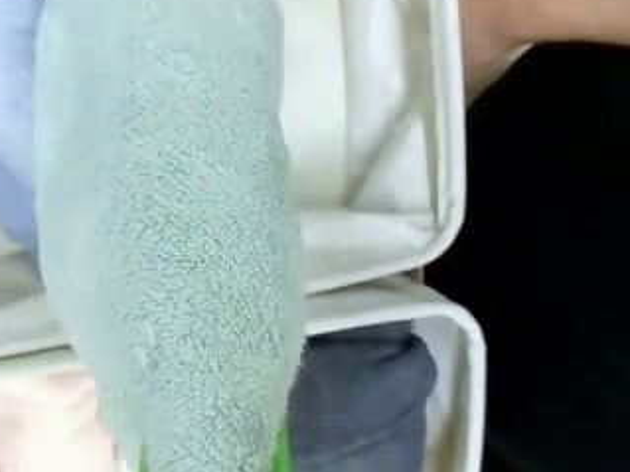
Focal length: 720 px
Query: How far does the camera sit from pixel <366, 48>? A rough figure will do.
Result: 42 cm.
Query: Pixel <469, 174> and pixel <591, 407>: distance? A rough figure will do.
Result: Looks like 19 cm.
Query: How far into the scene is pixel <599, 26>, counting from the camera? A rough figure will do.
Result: 42 cm from the camera.
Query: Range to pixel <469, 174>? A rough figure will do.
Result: About 49 cm from the camera.
